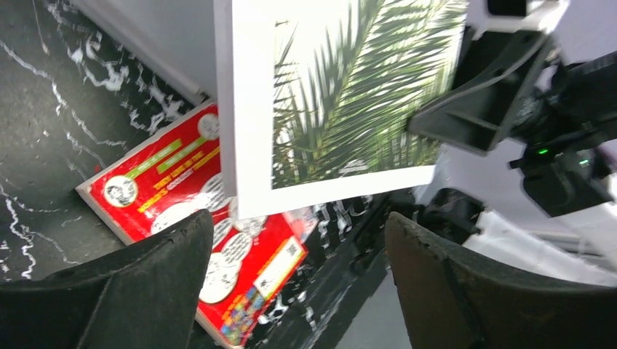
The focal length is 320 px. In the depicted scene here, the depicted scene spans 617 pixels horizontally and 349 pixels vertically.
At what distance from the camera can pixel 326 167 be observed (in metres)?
0.216

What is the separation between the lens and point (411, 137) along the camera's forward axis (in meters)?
0.243

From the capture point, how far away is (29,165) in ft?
0.740

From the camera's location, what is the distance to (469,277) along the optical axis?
0.244 feet

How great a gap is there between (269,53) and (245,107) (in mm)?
32

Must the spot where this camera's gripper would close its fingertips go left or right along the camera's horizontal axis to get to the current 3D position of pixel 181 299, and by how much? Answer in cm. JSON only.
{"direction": "left", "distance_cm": 4.1}

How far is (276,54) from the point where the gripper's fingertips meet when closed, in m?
0.088

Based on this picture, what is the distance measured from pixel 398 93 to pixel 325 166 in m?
0.074

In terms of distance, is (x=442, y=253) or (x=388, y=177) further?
(x=388, y=177)

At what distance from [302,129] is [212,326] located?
0.197 metres

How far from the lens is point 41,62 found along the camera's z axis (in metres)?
0.231

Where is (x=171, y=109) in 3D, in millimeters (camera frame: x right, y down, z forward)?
(-125, -65, 298)

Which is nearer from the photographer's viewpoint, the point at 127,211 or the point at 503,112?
the point at 127,211

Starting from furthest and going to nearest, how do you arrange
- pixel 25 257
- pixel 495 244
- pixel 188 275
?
pixel 495 244, pixel 25 257, pixel 188 275

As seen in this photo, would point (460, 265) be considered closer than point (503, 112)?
Yes

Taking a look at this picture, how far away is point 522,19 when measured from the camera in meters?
0.263

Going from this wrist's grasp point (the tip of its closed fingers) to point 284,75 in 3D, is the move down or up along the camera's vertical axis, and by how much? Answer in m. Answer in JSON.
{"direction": "up", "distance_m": 0.075}

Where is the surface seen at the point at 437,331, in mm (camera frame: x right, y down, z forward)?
(39, 45, 91)

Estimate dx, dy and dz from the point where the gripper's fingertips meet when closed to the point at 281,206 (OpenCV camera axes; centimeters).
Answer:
(-1.1, 0.1, 5.9)

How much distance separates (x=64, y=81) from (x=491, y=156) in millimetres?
746

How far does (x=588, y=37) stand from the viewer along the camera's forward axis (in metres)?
0.481

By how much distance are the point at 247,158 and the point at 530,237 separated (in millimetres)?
440

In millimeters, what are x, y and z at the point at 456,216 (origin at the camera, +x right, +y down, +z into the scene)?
(221, 56, 450)

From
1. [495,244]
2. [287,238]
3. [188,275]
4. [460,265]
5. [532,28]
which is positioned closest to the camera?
[460,265]

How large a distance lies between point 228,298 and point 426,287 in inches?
9.13

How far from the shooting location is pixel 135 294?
0.080 meters

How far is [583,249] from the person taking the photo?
2.031ft
